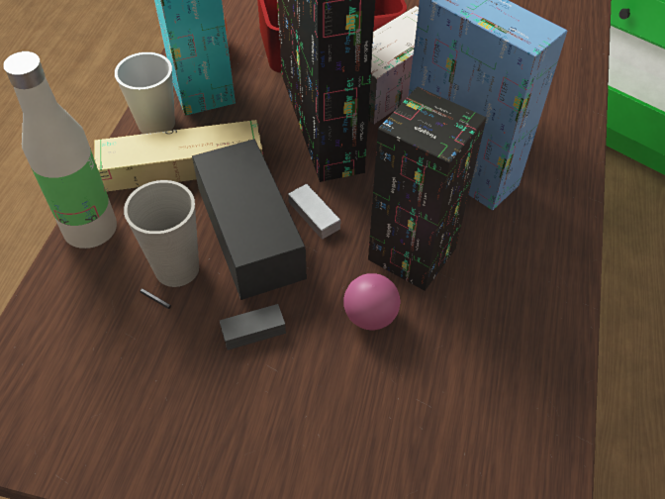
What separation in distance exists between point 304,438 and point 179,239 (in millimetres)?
224

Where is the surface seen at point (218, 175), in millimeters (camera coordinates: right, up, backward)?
(-124, 80, -798)

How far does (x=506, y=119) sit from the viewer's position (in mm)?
744

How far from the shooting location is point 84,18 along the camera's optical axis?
237.3 cm

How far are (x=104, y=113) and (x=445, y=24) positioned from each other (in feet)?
5.22

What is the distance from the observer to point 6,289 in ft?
5.73

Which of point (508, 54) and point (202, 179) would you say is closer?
point (508, 54)

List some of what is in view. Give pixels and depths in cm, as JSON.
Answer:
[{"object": "box", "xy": [249, 219], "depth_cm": 76.2}, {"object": "block", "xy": [252, 327], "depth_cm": 73.1}]

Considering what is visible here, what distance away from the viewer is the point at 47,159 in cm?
70.0

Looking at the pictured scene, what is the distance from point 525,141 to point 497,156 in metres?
0.04

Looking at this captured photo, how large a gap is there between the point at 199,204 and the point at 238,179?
3.17 inches

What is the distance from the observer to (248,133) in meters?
0.87

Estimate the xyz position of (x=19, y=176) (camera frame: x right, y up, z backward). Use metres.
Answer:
(-0.835, 0.194, -1.961)

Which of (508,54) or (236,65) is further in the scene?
(236,65)

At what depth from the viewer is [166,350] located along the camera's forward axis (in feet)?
2.41

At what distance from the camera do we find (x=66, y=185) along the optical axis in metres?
0.73

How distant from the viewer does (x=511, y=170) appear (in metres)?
0.81

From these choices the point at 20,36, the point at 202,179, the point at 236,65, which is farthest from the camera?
the point at 20,36
